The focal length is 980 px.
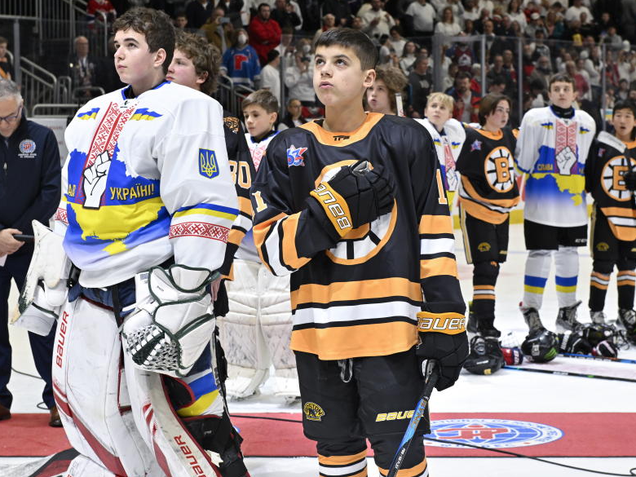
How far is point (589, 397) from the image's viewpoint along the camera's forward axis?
15.8 ft

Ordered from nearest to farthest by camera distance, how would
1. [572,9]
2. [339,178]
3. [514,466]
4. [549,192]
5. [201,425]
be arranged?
[339,178] < [201,425] < [514,466] < [549,192] < [572,9]

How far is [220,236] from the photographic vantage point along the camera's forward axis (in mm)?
2706

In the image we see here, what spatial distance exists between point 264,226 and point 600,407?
267cm

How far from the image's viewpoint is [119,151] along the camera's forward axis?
8.93 feet

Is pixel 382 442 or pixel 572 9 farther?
pixel 572 9

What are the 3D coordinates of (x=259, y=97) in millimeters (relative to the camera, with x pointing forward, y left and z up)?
(4747, 283, 685)

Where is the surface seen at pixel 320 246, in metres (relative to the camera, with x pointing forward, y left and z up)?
(2.46, -0.01, -0.02)

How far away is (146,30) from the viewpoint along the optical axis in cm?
279

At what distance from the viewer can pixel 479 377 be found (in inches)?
210

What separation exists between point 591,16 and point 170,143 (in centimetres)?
1654

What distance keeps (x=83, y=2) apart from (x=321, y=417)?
33.4 feet

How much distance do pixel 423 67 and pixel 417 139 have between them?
30.8ft

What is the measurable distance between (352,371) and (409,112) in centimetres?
882

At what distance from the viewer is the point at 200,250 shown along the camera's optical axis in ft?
8.67

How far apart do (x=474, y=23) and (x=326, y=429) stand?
13409 mm

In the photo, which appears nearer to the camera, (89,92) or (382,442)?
(382,442)

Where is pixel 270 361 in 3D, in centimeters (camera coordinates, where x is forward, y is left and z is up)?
(489, 24, -62)

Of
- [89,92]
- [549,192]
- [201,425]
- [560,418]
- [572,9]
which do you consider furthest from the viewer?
[572,9]

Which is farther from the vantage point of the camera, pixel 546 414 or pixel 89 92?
pixel 89 92

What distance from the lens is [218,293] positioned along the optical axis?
352 cm

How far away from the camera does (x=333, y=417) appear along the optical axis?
2593 millimetres

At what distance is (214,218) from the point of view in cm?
269
